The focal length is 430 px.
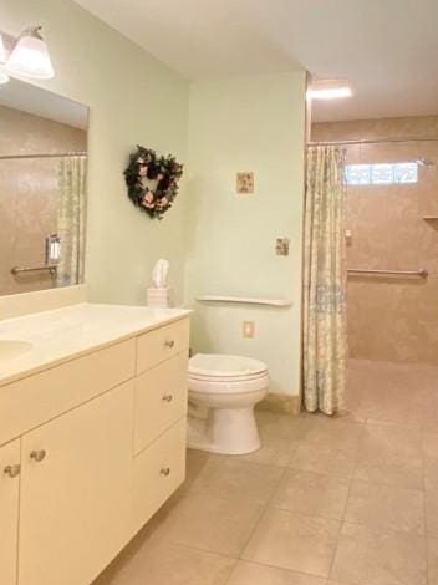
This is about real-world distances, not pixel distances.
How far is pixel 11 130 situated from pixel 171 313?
98 centimetres

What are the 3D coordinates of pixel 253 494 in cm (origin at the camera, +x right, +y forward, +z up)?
(17, 203, -92)

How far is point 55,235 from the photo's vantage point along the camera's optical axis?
2.03 metres

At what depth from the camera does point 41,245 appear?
1977 mm

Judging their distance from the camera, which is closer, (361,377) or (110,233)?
(110,233)

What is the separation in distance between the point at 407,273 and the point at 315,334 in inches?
60.0

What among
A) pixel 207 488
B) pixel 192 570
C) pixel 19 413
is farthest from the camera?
pixel 207 488

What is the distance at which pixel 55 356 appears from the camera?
1.24 metres

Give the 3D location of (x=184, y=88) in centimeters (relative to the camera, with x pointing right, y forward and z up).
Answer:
(-23, 298, 145)

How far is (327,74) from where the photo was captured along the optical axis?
275 centimetres

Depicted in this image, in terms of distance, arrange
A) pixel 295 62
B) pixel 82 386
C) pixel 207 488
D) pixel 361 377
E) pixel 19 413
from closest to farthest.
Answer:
pixel 19 413 < pixel 82 386 < pixel 207 488 < pixel 295 62 < pixel 361 377

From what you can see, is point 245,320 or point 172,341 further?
point 245,320

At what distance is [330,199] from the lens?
9.01ft

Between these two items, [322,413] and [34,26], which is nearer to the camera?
[34,26]

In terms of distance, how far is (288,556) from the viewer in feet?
5.40

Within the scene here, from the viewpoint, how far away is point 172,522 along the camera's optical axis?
1875 millimetres

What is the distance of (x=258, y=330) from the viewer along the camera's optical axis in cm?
297

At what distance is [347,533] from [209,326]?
1644 millimetres

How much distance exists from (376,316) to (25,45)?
11.3 feet

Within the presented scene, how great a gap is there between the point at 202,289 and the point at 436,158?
2.45 meters

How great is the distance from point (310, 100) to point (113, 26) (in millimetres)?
1519

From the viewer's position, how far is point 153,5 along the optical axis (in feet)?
6.71

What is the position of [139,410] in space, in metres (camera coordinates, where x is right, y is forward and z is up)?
(-0.27, 1.61, -0.41)
